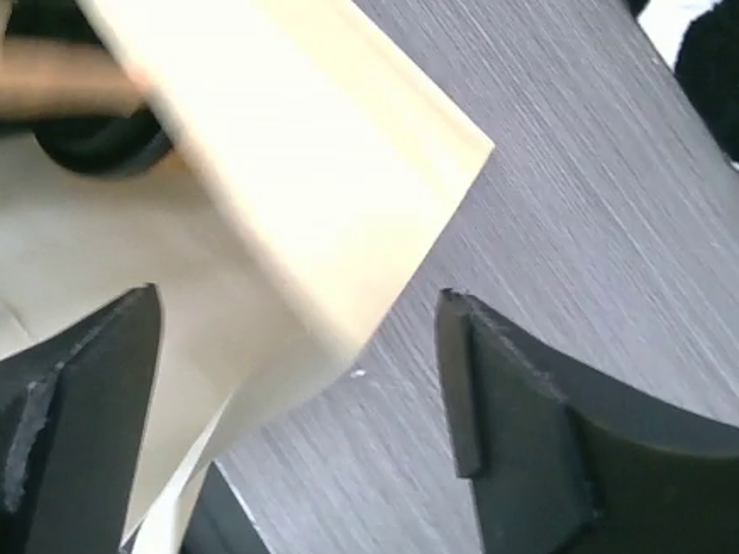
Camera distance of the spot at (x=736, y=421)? That's 43.1 cm.
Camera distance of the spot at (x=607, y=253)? That's 42.7 cm.
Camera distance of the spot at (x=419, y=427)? That's 40.3 cm.
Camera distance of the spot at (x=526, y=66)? That's 42.7 cm.
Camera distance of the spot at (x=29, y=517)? That's 8.1 cm.
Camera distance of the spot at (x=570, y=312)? That's 42.0 cm.
